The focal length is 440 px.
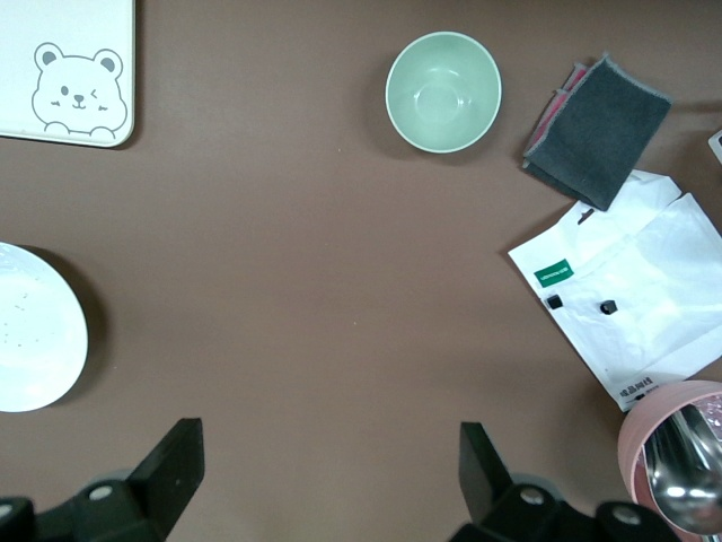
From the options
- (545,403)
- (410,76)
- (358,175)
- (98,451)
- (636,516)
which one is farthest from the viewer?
(98,451)

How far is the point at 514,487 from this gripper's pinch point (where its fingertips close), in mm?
73

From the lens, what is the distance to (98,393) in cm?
59.5

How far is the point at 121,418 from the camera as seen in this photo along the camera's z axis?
23.67 inches

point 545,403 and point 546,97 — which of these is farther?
point 545,403

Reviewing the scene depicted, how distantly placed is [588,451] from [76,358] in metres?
0.69

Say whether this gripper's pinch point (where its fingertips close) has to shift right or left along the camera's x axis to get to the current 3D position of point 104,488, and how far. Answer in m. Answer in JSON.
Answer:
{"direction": "left", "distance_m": 0.053}

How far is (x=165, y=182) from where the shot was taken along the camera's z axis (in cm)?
53.7

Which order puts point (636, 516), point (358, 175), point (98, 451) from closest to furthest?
point (636, 516) < point (358, 175) < point (98, 451)

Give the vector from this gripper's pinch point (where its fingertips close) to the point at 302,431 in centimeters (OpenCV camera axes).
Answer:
(-7.2, 15.7, 43.0)

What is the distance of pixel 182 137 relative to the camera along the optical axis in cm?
52.6

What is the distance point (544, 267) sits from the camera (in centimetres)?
53.0

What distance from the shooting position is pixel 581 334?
1.800 feet

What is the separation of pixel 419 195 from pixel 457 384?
250mm

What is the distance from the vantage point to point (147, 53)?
0.51 m

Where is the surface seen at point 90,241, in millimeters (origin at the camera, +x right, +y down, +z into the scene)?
(-350, -41, 555)

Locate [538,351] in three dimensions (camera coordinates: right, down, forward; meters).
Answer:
(0.225, 0.101, 0.559)

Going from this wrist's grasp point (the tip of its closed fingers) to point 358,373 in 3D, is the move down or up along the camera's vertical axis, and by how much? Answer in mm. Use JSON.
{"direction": "down", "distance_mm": 72}

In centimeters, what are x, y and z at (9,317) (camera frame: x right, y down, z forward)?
(-46.9, 6.0, 57.2)

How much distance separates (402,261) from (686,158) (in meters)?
0.35

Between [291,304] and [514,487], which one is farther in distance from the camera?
[291,304]

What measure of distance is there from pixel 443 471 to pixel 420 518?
8.2 centimetres

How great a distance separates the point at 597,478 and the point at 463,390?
22.7 cm

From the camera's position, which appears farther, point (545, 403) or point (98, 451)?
point (98, 451)

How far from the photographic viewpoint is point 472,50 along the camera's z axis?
1.485 feet

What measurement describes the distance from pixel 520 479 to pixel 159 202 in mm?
600

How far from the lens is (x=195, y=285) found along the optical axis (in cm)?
56.1
